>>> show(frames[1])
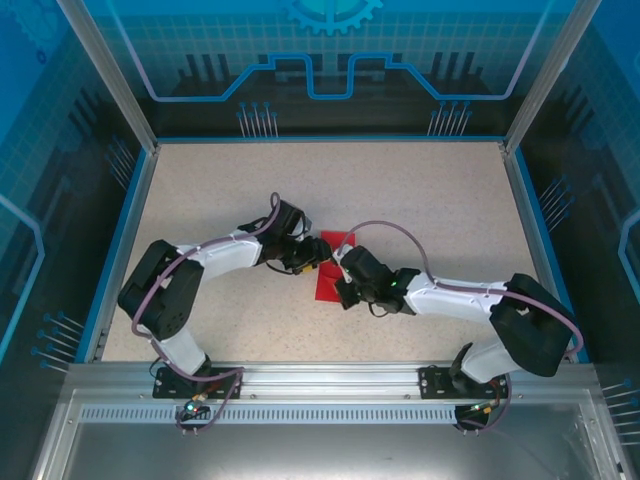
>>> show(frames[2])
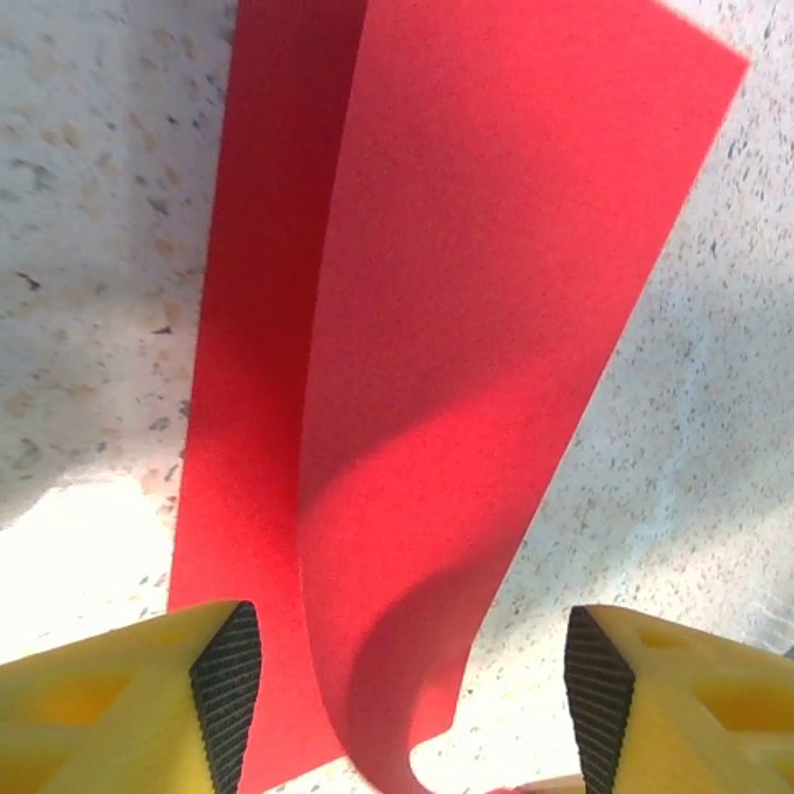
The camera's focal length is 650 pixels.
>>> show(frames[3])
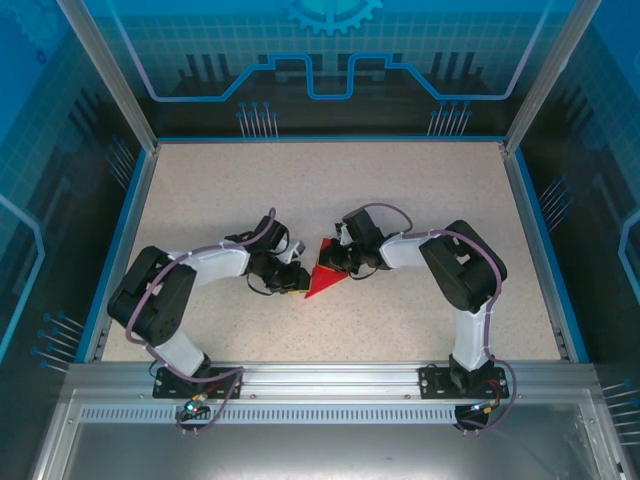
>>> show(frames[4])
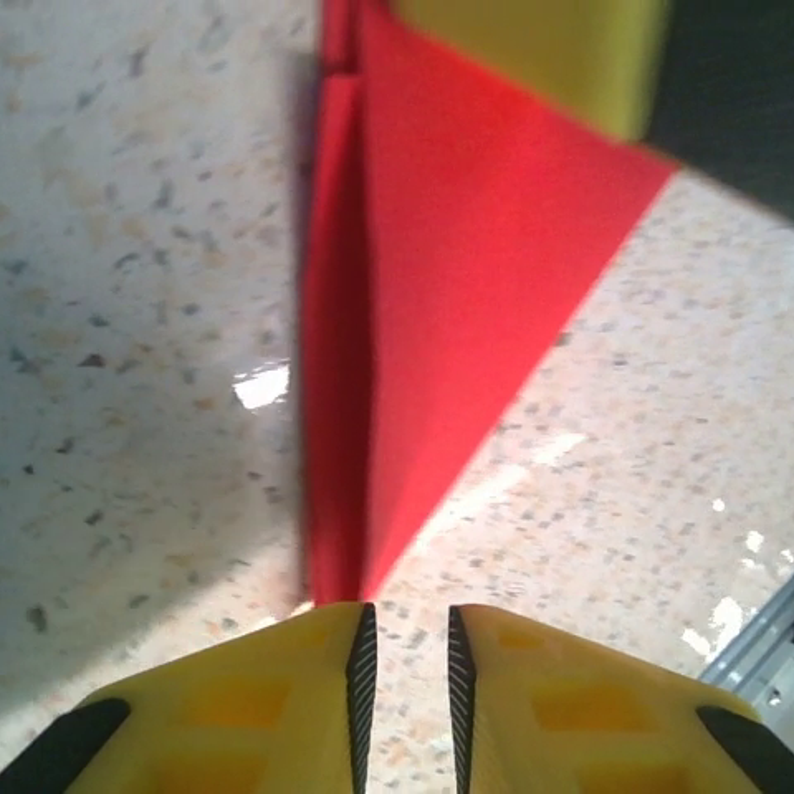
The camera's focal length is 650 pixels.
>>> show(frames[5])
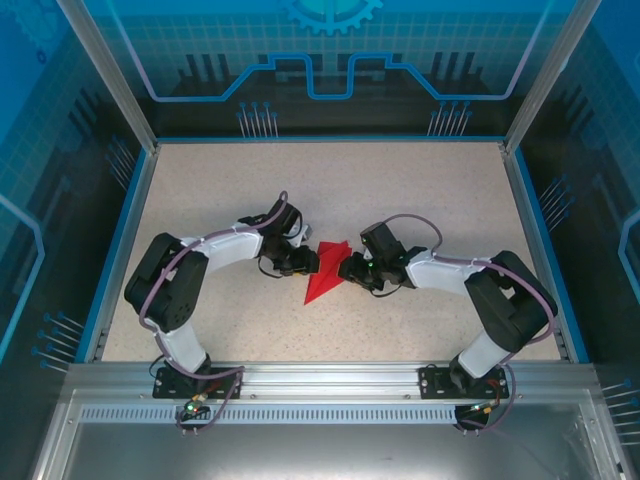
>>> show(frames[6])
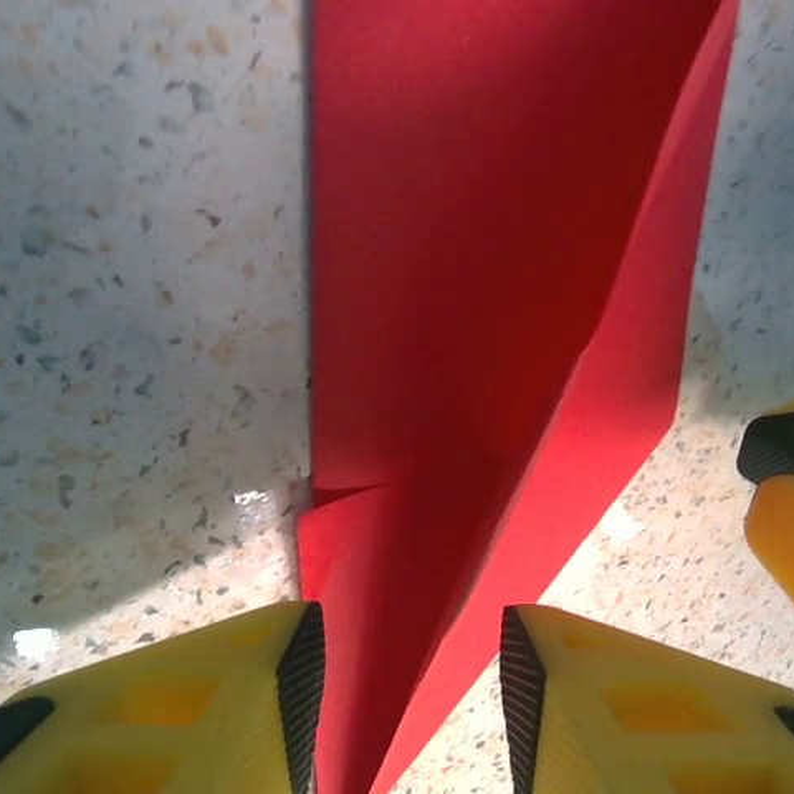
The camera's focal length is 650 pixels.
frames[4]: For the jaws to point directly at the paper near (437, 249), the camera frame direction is up.
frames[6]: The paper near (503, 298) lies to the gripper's right.
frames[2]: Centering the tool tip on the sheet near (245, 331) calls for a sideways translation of 1.2 inches to the left.
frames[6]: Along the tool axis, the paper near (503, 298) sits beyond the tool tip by 1.8 inches.
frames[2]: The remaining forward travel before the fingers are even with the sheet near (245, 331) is 1.7 inches.
